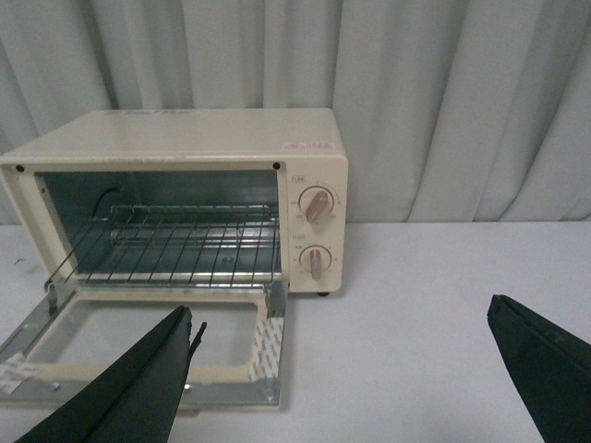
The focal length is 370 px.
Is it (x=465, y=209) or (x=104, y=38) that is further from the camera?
(x=465, y=209)

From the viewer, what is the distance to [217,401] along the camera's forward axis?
33.3 centimetres

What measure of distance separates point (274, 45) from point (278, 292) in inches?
11.55

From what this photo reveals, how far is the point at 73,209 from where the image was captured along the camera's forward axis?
0.428 meters

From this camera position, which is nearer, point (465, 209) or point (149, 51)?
point (149, 51)

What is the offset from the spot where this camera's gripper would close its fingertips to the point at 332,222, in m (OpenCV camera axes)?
(0.030, -0.026, 0.276)

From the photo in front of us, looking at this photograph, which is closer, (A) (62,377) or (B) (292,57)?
(A) (62,377)

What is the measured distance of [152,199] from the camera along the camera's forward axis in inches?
21.20

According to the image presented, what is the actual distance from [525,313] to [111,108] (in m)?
0.550

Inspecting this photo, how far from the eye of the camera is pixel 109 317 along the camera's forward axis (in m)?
0.432

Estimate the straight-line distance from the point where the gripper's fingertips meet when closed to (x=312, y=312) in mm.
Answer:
356

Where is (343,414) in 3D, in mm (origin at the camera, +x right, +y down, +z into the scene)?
(44, 174, 337)

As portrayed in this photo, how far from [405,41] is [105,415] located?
495mm

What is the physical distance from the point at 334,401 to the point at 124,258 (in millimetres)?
310

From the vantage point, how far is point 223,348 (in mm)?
395

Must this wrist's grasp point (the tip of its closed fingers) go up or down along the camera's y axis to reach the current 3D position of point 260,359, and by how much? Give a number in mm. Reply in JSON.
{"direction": "down", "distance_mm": 110}

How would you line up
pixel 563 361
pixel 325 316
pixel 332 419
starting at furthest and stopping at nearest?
pixel 325 316
pixel 332 419
pixel 563 361

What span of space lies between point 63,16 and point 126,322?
371mm

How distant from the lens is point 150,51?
0.457m

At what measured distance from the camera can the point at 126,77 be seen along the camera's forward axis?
1.552 ft

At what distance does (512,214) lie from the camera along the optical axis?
1.966 ft

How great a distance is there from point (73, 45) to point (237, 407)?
1.525 ft

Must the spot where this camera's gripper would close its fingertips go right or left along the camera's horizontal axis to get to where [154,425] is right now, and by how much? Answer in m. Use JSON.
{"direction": "left", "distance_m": 0.039}

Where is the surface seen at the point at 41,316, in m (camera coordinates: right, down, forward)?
(-0.276, 0.098, 0.394)

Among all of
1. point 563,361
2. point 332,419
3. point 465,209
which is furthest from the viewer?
point 465,209

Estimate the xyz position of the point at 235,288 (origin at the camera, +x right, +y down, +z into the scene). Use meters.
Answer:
(-0.066, 0.068, 0.399)

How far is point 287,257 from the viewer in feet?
1.313
